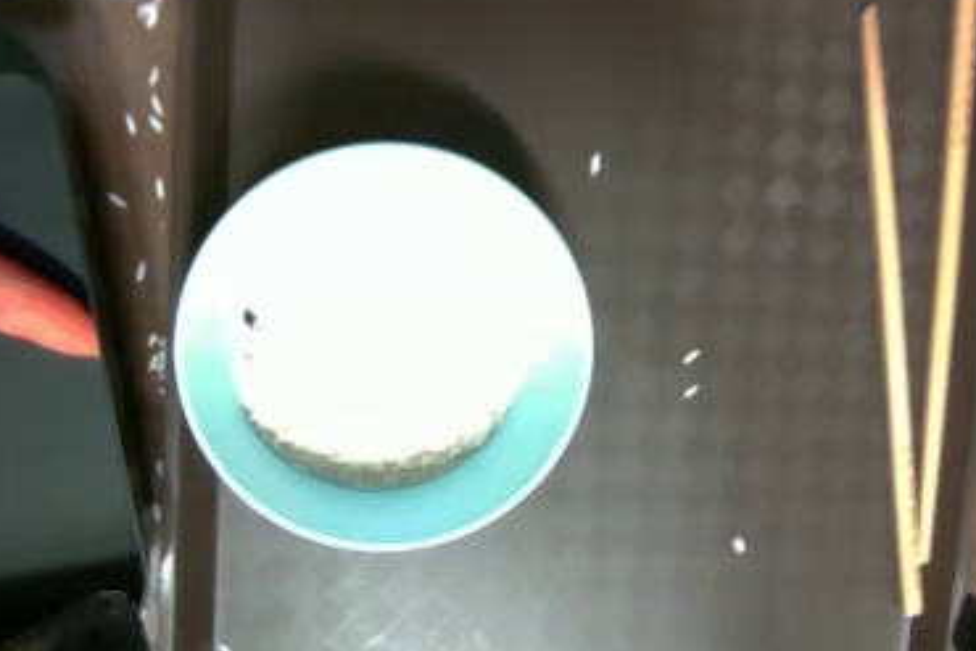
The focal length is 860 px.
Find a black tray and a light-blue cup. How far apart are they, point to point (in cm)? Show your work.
Black tray: at (539, 14), depth ≈ 29.6 cm
Light-blue cup: at (399, 517), depth ≈ 27.1 cm
Offset across the image ≈ 17.4 cm
Depth offset = 29.6 − 27.1 = 2.5 cm
Distance = √(offset across the image² + depth offset²) = √(17.4² + 2.5²) = 17.6 cm
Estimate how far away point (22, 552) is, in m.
0.277
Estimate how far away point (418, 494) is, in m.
0.282
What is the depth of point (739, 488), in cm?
33.0
